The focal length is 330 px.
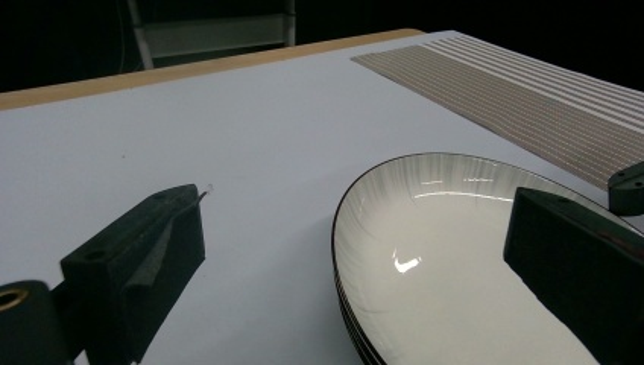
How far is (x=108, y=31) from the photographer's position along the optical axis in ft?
4.506

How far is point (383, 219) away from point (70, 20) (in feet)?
5.321

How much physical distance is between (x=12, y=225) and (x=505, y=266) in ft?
1.060

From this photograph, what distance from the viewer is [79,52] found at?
1.353 m

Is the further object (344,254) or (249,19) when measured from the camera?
(249,19)

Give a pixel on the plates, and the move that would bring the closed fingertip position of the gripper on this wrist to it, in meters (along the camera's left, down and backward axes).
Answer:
(424, 266), offset (-0.054, 0.045, -0.091)

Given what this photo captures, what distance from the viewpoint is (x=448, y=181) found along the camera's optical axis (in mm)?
234

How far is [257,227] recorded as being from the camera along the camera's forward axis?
0.761ft

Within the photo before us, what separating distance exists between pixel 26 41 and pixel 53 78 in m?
0.145

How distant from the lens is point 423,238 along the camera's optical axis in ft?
0.713

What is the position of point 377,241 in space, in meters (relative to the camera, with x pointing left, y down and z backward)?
(-0.034, 0.036, -0.205)

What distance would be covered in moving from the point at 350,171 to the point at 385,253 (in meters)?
0.101

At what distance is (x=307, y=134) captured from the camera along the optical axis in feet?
1.077

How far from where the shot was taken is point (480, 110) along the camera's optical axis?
15.46 inches

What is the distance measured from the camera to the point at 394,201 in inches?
8.63

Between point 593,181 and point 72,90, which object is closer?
point 593,181

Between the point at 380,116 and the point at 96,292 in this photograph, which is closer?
the point at 96,292

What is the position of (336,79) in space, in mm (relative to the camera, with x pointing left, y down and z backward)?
(-19, -136, -435)
